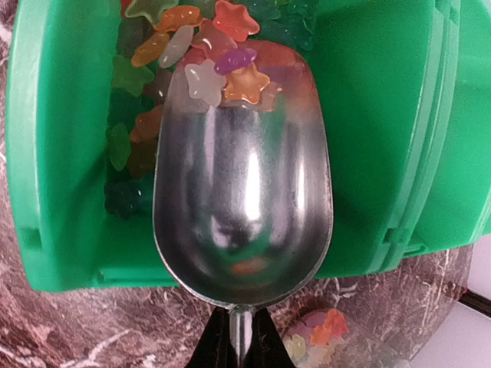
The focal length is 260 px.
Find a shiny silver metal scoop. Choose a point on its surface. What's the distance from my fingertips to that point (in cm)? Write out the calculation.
Where the fingertips would meet: at (239, 317), depth ≈ 9.4 cm
Shiny silver metal scoop: at (242, 199), depth ≈ 8.3 cm
Ahead = object depth − fingertip depth = 8.3 − 9.4 = -1.1 cm
Right of the fingertips ≈ 0.1 cm
Down from the fingertips ≈ -4.7 cm
Distance = √(ahead² + right² + down²) = √((-1.1)² + 0.1² + (-4.7)²) = 4.8 cm
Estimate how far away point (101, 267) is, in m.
0.087
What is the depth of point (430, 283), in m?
0.310
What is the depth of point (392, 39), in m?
0.076
